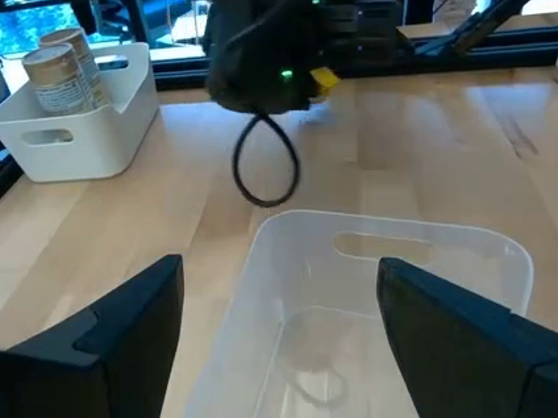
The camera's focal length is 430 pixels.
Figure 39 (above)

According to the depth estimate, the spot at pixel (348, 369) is 0.267 m from the camera.
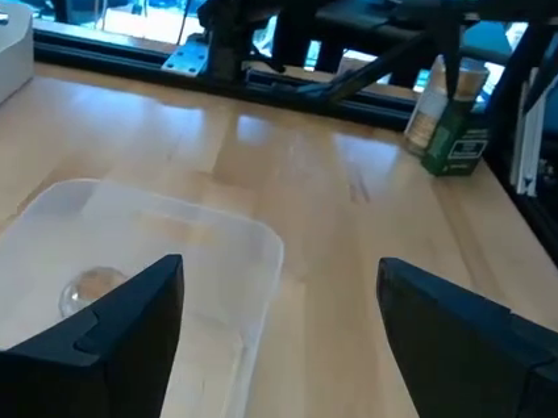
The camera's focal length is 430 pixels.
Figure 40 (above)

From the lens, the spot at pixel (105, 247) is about 0.309 m away.
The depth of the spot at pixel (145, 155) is 0.416 m.
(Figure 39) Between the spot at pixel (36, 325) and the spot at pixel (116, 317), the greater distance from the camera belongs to the spot at pixel (36, 325).
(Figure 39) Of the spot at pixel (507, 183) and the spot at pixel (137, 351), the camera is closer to the spot at pixel (137, 351).
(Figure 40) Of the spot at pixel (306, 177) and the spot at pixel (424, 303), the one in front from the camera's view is the spot at pixel (424, 303).
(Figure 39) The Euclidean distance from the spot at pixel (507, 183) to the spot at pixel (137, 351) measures 0.386 m.
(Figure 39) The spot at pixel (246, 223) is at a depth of 0.374 m.
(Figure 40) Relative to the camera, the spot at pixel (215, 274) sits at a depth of 0.314 m.
